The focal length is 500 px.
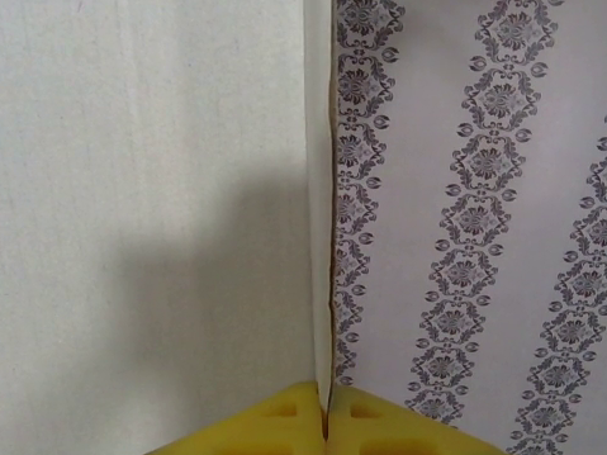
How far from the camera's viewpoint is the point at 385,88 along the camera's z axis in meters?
0.446

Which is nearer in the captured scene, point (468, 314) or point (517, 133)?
point (517, 133)

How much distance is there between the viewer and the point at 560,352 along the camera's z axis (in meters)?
0.539

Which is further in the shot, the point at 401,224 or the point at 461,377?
the point at 461,377

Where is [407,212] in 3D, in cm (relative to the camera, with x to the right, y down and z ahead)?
(10.3, -1.5, 49.1)

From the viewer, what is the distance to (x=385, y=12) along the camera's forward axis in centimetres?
42.2

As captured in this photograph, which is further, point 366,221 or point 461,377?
point 461,377

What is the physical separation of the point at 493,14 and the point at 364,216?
0.214m

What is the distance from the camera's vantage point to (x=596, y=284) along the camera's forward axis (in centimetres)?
50.6

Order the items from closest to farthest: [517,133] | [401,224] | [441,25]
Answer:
1. [441,25]
2. [517,133]
3. [401,224]

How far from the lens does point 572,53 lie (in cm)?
42.7

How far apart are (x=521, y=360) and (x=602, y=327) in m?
0.092

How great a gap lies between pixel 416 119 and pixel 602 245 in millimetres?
232

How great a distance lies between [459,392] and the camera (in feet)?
1.862

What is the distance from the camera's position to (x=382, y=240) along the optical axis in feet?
1.652

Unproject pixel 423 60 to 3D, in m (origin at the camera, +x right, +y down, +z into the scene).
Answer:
(0.107, -0.148, 0.436)

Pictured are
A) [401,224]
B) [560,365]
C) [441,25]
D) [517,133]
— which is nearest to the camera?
[441,25]

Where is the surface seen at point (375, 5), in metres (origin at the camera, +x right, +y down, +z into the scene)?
(0.062, -0.189, 0.420)

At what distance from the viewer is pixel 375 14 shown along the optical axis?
1.387ft

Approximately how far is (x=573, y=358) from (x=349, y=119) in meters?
0.363

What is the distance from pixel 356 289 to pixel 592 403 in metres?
0.310

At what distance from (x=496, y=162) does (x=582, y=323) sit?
0.210 metres

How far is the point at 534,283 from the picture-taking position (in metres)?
0.511
